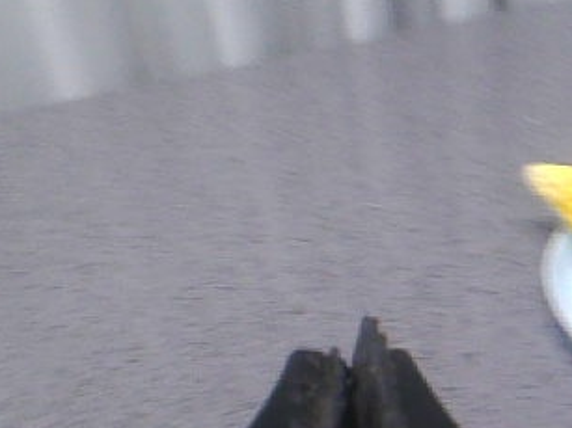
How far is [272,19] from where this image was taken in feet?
2.459

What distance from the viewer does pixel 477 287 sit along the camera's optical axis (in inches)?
17.78

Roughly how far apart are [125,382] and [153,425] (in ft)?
0.114

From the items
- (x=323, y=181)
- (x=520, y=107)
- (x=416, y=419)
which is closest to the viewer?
(x=416, y=419)

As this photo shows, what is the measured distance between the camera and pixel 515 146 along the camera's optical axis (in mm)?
569

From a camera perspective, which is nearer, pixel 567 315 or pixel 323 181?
pixel 567 315

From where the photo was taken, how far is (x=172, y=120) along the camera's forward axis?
67.5 cm

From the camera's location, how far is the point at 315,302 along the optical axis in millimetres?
462

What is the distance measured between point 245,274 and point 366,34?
13.38 inches

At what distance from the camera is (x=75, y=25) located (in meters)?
0.718

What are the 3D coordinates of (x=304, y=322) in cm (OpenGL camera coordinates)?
(0.9, -5.3, -44.9)

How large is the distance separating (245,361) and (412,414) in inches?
13.24

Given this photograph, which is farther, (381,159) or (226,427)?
(381,159)

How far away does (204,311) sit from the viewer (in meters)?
0.468

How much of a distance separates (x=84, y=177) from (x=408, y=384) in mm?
532

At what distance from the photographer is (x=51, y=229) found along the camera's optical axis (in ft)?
1.848

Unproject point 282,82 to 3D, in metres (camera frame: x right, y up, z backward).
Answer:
(-0.003, 0.101, -0.706)

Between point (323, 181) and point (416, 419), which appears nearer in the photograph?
point (416, 419)

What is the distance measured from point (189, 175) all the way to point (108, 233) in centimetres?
7.4

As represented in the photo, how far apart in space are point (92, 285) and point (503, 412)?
238 mm

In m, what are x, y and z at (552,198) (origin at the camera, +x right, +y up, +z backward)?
(0.132, 0.008, -0.444)

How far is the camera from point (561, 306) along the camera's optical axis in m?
0.400

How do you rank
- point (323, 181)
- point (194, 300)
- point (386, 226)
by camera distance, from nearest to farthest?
point (194, 300) < point (386, 226) < point (323, 181)
